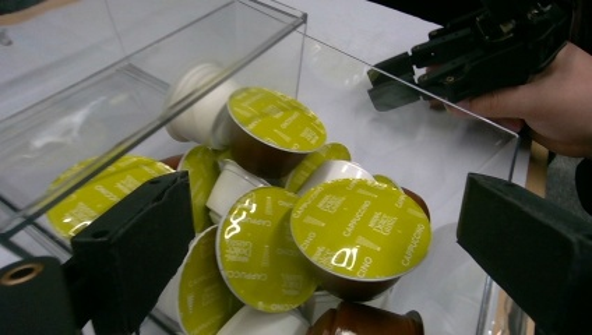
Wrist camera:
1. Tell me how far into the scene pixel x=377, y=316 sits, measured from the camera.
Roughly 0.11 m
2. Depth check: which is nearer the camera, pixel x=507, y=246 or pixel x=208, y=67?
Pixel x=507, y=246
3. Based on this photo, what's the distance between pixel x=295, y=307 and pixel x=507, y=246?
Roughly 0.09 m
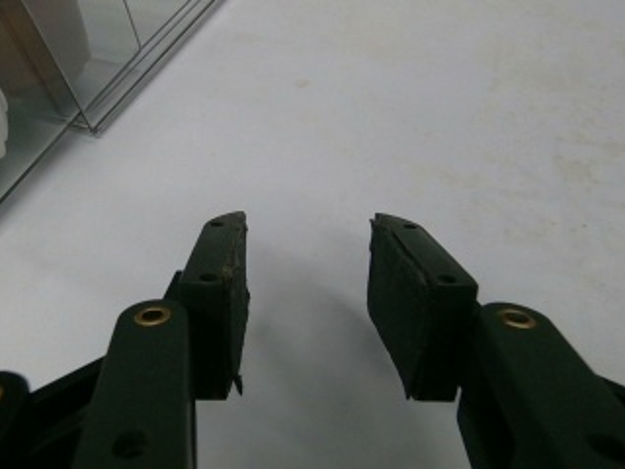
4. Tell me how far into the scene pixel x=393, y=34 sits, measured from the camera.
Roughly 0.19 m
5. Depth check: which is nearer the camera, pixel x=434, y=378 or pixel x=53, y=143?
Pixel x=434, y=378
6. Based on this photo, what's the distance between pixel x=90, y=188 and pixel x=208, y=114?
Roughly 0.05 m
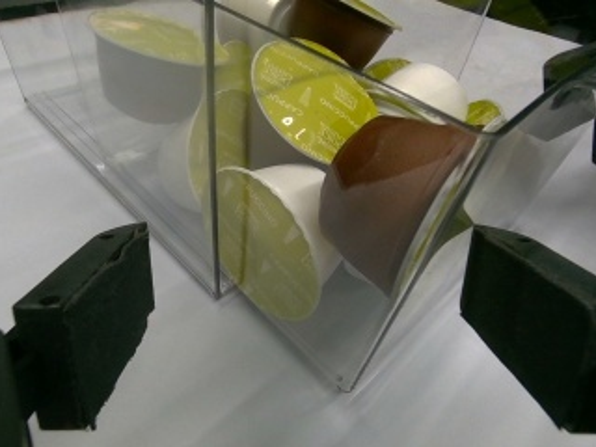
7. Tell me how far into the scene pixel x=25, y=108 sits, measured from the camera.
Roughly 0.23 m
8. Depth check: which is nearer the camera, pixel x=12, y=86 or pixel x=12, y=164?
Pixel x=12, y=164
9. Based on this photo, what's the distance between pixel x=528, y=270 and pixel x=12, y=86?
Roughly 0.30 m
